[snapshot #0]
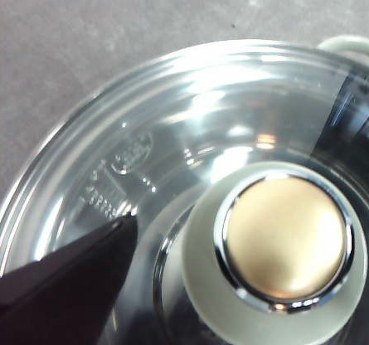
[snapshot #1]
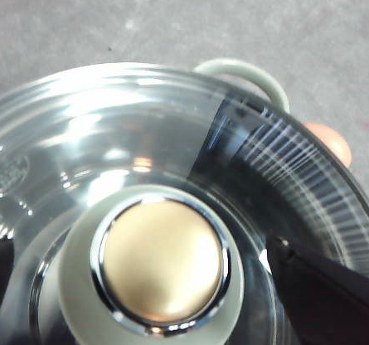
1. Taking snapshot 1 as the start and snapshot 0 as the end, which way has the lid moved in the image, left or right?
right
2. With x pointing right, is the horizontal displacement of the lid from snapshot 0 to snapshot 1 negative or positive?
negative
